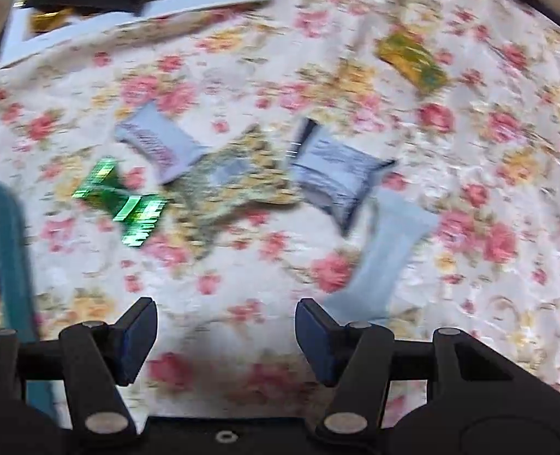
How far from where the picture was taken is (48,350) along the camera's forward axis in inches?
3.32

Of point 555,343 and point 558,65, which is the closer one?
point 555,343

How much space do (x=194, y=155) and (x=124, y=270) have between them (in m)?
0.079

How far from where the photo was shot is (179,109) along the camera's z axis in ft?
0.825

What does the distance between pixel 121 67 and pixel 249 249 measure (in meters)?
0.165

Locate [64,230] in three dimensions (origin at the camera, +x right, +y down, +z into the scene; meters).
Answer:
(-0.136, 0.003, 0.233)

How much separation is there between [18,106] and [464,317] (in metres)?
0.340

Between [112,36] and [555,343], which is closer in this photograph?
[555,343]

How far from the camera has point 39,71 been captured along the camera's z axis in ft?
0.803

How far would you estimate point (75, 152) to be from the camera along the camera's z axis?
0.806 ft

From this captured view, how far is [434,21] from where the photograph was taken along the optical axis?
10.32 inches

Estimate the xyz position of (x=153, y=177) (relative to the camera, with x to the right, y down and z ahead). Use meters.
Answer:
(-0.077, -0.031, 0.239)

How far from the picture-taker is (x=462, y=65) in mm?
256

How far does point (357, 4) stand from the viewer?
0.257 metres

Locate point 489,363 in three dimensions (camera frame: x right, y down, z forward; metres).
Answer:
(0.044, 0.028, 0.074)

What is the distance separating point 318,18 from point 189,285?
0.662 ft

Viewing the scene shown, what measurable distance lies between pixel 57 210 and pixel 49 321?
73mm

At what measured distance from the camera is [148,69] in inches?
10.37

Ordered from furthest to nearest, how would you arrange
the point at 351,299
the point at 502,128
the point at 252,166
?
the point at 502,128 > the point at 252,166 > the point at 351,299

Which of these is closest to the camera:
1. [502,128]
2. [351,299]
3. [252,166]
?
[351,299]

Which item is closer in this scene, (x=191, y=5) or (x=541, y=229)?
(x=541, y=229)

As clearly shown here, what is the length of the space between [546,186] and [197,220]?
22.6cm

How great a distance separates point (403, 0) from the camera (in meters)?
0.263
